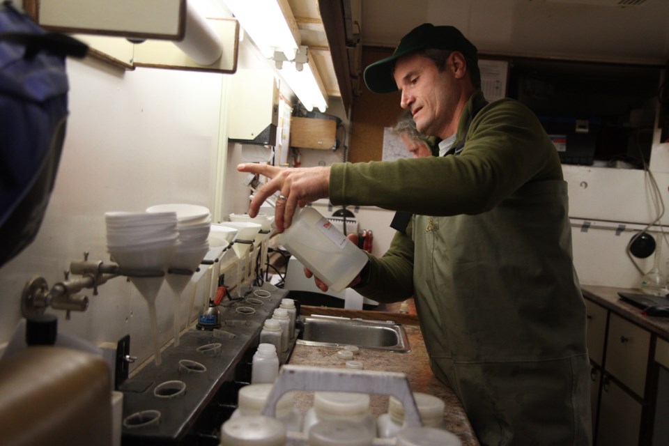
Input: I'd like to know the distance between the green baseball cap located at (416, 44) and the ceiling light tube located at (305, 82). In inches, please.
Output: My estimate is 30.3 in.
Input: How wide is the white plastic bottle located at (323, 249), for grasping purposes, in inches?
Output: Probably around 3.6 in.
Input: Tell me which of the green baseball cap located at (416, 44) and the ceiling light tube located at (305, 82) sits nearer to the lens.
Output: The nearer one is the green baseball cap.
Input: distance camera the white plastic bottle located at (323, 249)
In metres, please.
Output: 1.292 m from the camera.
